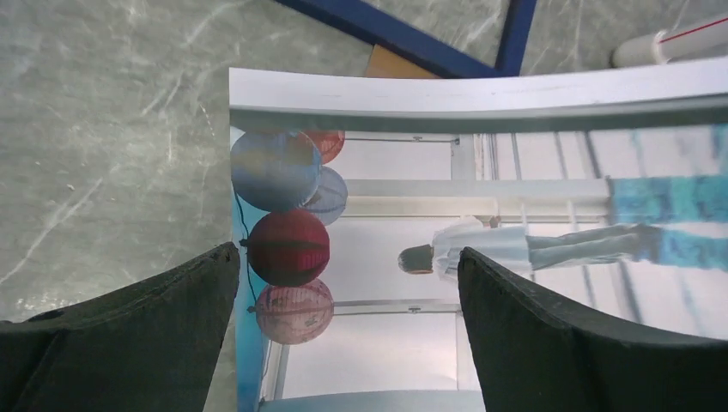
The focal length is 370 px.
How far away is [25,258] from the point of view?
9.02 inches

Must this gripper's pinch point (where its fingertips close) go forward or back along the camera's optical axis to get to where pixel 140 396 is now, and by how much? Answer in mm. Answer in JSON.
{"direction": "back", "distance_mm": 66}

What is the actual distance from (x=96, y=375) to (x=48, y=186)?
0.223 meters

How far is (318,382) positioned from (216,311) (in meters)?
0.208

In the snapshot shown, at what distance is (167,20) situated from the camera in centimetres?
25.0

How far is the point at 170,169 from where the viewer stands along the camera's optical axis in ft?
0.841

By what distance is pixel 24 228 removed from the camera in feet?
0.747

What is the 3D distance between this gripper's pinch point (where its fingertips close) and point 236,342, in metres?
0.177

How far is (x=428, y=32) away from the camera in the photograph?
32.7 centimetres

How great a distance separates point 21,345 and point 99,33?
254 millimetres

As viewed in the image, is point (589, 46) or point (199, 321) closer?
point (199, 321)

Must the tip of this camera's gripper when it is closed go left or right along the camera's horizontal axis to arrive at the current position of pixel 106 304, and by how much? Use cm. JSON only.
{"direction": "left", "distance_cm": 5.3}

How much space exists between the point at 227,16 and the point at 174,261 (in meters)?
0.179

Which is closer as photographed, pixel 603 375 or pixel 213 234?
pixel 603 375

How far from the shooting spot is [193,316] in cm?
10.8

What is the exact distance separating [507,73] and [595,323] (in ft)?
1.037

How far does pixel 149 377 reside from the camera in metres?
0.087

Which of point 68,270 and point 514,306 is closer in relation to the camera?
point 514,306

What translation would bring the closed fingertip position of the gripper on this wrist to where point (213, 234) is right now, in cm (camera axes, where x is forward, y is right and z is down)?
(12.1, -10.3, 0.2)

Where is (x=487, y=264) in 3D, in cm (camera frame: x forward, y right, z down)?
(11.9, 4.0, 1.8)

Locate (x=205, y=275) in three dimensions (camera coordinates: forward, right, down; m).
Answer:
(0.117, -0.050, 0.021)

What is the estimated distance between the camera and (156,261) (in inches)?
10.12

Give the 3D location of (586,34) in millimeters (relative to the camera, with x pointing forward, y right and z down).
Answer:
(403, 246, -191)

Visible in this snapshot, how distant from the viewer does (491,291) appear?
0.359 feet

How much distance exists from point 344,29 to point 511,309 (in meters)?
0.266

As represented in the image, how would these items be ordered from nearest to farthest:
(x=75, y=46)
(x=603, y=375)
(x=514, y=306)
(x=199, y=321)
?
(x=603, y=375)
(x=514, y=306)
(x=199, y=321)
(x=75, y=46)

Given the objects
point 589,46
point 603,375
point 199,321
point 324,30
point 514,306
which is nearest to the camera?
point 603,375
